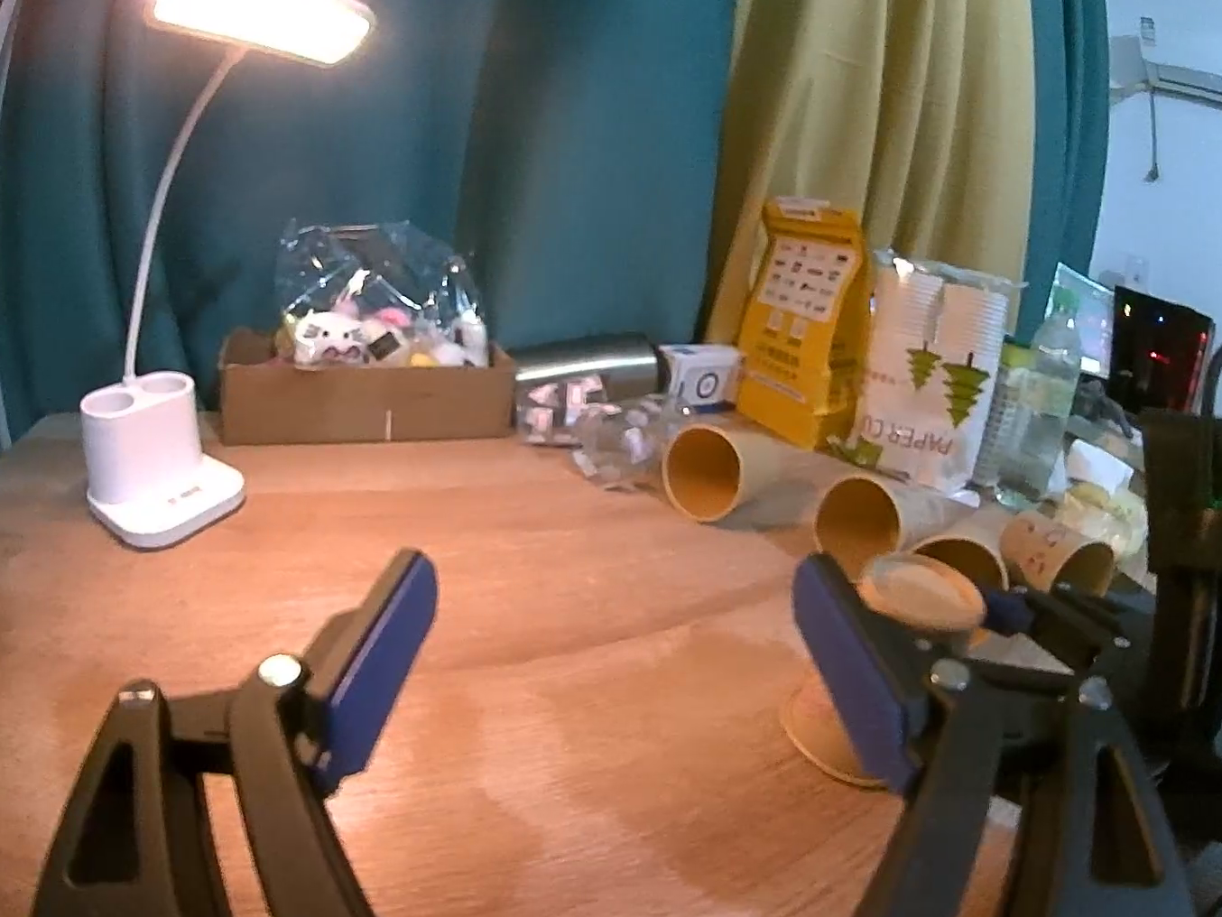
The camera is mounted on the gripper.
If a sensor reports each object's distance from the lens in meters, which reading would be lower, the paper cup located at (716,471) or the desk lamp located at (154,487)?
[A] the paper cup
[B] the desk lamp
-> [B]
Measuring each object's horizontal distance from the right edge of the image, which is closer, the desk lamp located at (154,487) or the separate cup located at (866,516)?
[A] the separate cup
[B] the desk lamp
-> [A]
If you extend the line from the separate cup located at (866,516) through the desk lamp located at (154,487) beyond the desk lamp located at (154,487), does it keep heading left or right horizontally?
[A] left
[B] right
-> [A]
